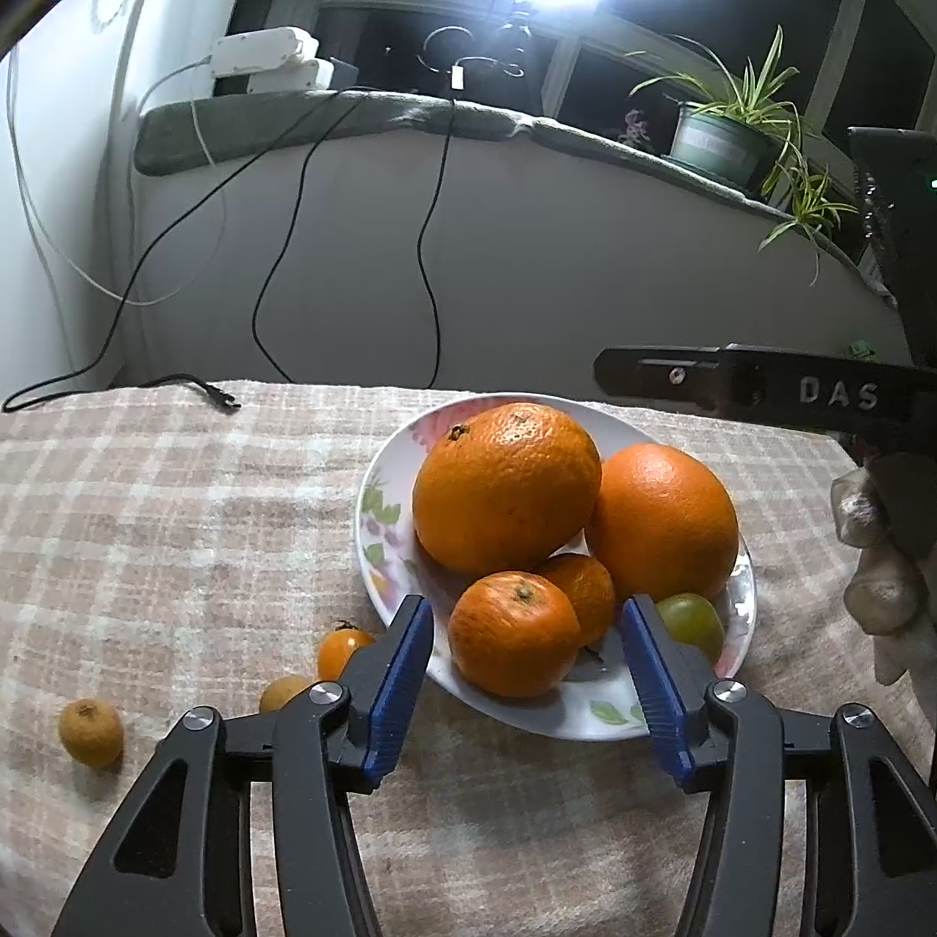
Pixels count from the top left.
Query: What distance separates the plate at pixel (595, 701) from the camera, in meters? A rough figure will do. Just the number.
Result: 0.14
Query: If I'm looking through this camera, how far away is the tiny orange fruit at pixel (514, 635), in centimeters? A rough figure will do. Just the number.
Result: 12
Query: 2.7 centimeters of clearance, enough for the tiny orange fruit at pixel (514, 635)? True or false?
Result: false
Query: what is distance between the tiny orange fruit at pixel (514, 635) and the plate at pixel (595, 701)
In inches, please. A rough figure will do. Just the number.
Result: 2
